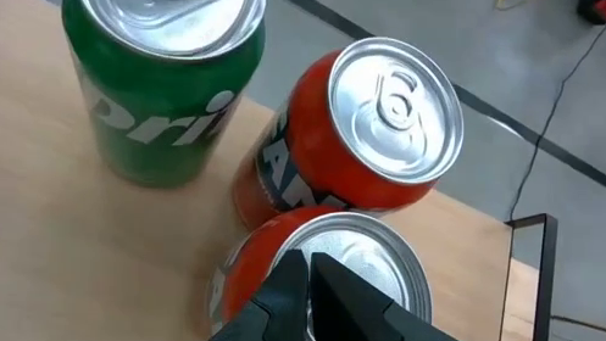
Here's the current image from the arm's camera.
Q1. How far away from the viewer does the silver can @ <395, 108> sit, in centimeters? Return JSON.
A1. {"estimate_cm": 13.6}

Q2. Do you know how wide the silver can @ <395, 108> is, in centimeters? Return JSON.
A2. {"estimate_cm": 5.4}

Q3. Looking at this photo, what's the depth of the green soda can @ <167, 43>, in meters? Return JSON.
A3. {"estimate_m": 0.114}

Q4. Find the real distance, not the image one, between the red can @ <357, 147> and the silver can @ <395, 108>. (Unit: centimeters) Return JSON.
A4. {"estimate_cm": 2.2}

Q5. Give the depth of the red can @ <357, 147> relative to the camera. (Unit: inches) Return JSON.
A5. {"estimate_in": 5.1}

